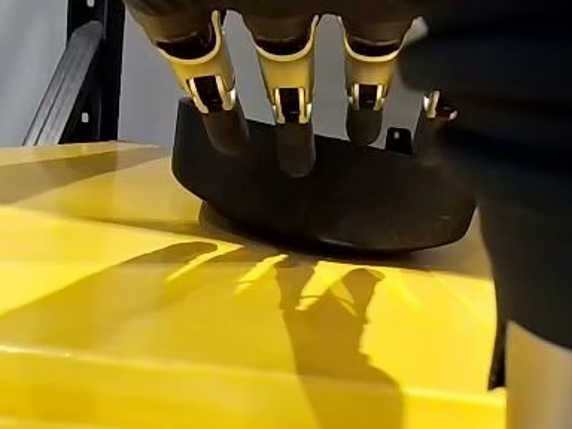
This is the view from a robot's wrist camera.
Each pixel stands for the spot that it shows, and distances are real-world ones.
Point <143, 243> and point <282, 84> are 7.7 centimetres apart.
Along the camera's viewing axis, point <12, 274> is 12.1 centimetres out.
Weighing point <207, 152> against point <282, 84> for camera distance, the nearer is point <282, 84>.
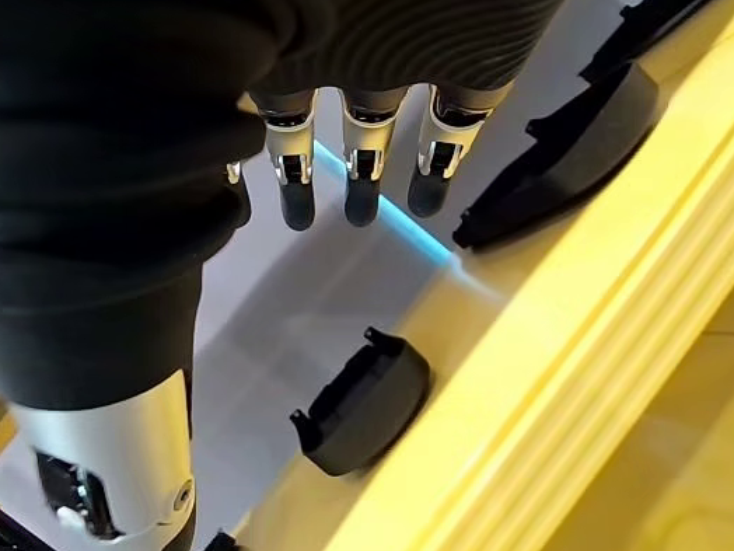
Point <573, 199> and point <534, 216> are 3.1 centimetres apart.
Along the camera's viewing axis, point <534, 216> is 37.3 centimetres out.
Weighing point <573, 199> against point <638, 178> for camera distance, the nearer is point <638, 178>.
